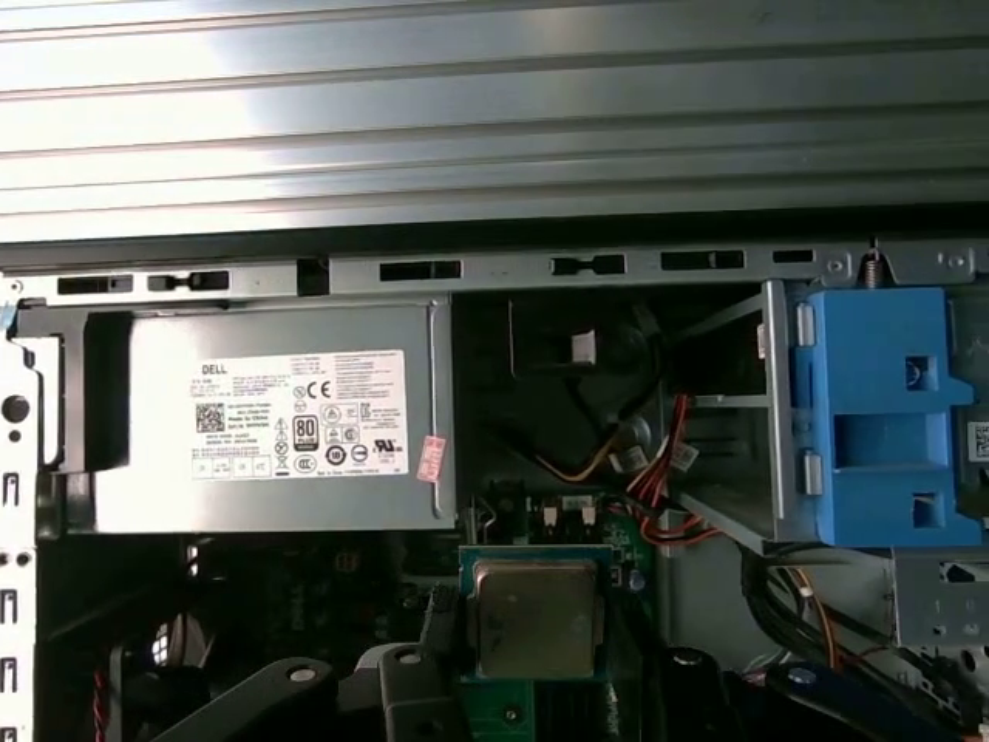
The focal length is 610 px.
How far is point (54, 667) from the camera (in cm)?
20.6
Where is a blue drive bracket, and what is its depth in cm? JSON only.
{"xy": [876, 394], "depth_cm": 19.1}
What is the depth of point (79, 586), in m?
0.22
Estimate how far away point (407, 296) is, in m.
0.21
